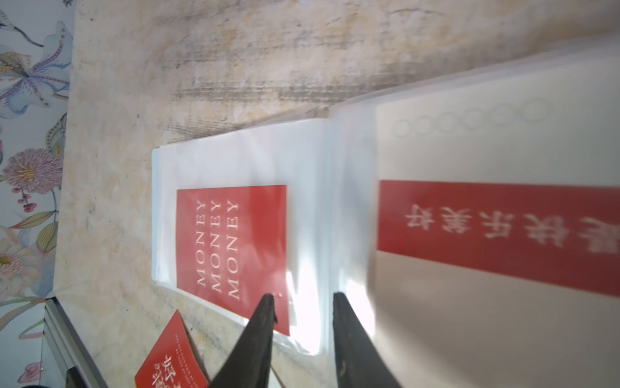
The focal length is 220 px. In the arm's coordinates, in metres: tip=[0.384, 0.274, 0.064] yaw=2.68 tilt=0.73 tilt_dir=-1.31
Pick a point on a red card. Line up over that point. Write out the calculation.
Red card: at (231, 221)
Spot straight below the gripper: (337, 281)
Gap right in the picture: about -0.082 m
Gap up in the picture: about 0.030 m
Picture right, in the arm's axes = (cos(yaw), sin(yaw)) = (cos(2.68), sin(2.68)) = (-0.895, 0.445)
Picture up, in the arm's axes = (-sin(yaw), cos(yaw)) = (-0.445, -0.895)
Move = gap right * picture right + gap up * picture up = -0.082 * (-0.895, 0.445) + 0.030 * (-0.445, -0.895) = (0.060, -0.063) m
Goal = tip + move = (0.384, 0.274) + (0.060, -0.063) = (0.444, 0.211) m
Length of the move = sqrt(0.060^2 + (-0.063)^2) = 0.087 m
Already lined up (within 0.02 m)? 0.087 >= 0.02, so no
